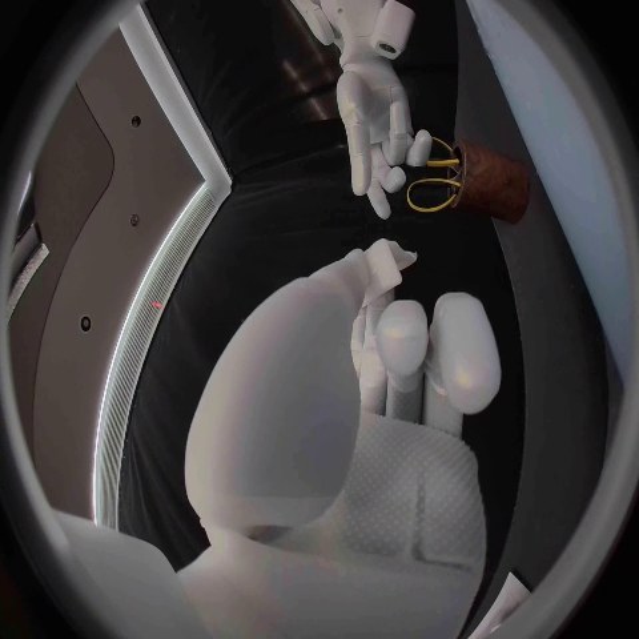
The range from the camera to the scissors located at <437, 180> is 213 millimeters.
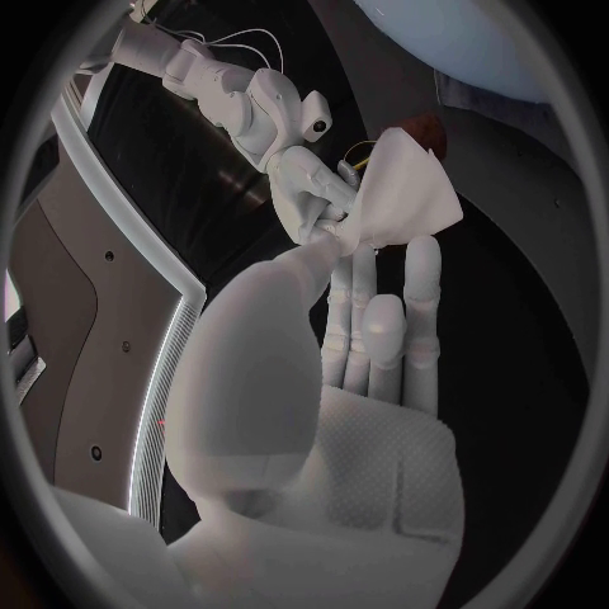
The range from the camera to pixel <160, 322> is 1068 millimeters.
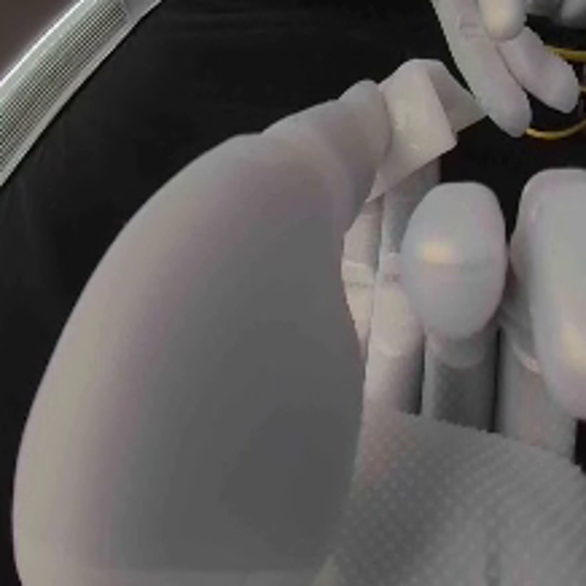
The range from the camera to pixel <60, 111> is 1189 millimeters.
